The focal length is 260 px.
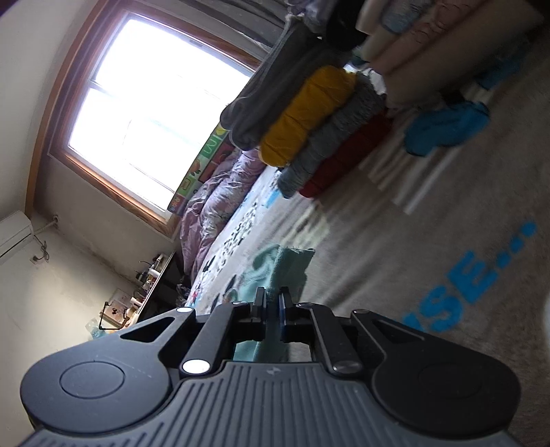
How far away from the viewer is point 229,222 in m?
1.401

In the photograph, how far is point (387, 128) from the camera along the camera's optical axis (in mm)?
305

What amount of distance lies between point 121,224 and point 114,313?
0.780m

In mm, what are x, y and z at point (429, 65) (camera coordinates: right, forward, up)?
(168, 190, 176)

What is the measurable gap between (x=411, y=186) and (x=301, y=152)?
198 millimetres

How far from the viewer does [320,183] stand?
1.308ft

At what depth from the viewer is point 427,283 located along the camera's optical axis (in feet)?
0.469

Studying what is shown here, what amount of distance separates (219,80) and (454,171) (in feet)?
6.031

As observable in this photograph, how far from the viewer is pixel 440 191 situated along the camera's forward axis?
0.557ft

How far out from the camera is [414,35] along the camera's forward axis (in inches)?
6.83

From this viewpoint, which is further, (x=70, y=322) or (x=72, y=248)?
(x=72, y=248)

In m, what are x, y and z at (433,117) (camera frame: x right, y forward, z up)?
(0.180, 0.223, 0.128)

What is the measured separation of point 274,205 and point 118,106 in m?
1.837

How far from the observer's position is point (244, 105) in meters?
0.366

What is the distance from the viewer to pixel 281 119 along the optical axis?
1.141 ft

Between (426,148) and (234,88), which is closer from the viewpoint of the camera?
(426,148)

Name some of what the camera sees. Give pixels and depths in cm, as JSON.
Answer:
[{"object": "printed cartoon blanket", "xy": [430, 241], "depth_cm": 15.8}, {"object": "purple duvet", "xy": [213, 203], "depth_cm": 152.2}]
